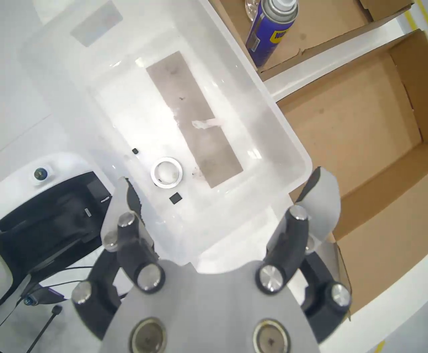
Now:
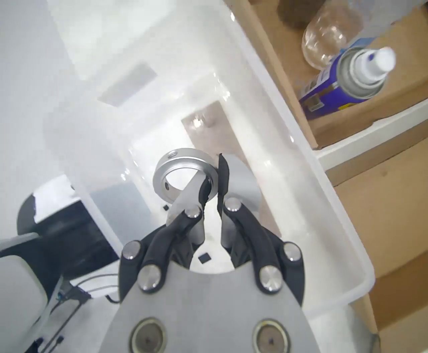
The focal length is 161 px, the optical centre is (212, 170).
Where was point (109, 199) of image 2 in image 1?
[78, 125]
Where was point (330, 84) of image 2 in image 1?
[259, 17]
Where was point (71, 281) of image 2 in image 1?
[41, 283]
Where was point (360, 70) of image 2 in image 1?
out of view
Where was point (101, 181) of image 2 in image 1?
[70, 112]
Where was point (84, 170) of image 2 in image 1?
[54, 97]
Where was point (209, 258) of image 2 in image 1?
[180, 198]
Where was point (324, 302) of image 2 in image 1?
[275, 194]
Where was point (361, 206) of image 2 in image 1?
[306, 139]
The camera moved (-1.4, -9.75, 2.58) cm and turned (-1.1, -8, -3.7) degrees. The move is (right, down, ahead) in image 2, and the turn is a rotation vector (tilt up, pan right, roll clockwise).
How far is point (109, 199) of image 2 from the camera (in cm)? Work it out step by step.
Same point in image 1: (78, 125)
Lens distortion: too large to triangulate
Depth ≈ 17.3 cm
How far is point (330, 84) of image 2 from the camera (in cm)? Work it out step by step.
Same point in image 1: (259, 17)
Lens distortion: too large to triangulate
Depth ≈ 13.0 cm
